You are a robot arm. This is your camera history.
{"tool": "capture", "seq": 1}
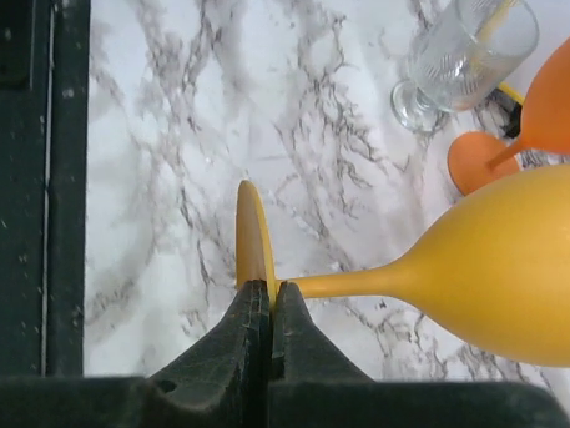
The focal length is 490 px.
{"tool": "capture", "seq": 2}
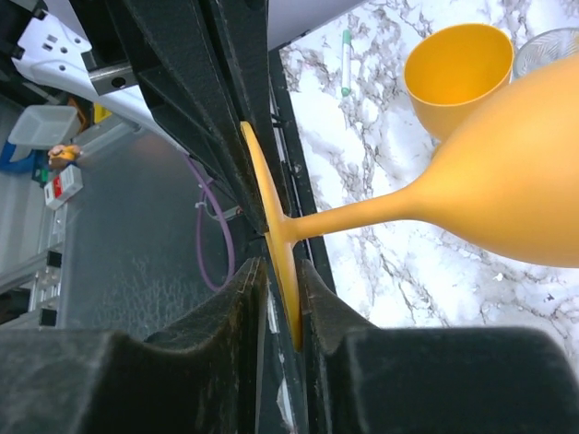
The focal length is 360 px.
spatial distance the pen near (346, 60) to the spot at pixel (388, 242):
308 mm
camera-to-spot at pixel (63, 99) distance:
2267 mm
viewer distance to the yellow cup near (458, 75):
338 mm
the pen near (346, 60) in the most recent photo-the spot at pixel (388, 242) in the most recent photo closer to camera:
the spot at pixel (388, 242) in the most recent photo
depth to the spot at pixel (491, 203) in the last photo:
114 mm
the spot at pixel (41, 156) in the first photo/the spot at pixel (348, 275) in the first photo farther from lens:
the spot at pixel (41, 156) in the first photo
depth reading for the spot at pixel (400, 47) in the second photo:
531 mm
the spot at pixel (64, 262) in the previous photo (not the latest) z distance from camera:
325 mm
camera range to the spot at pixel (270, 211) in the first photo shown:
372 mm
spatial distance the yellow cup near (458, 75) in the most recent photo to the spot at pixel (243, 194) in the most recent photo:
296 mm
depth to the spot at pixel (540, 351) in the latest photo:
32 mm
